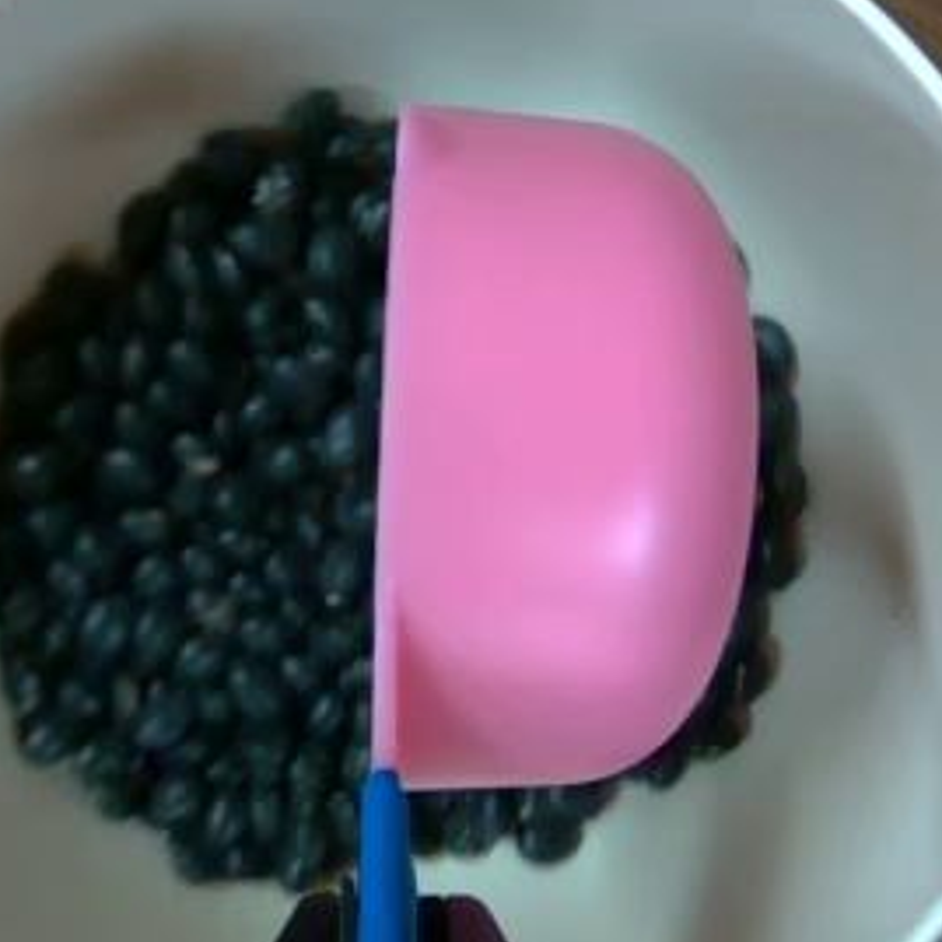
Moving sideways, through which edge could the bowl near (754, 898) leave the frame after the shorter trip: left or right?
right
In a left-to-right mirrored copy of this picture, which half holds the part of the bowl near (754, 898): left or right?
left
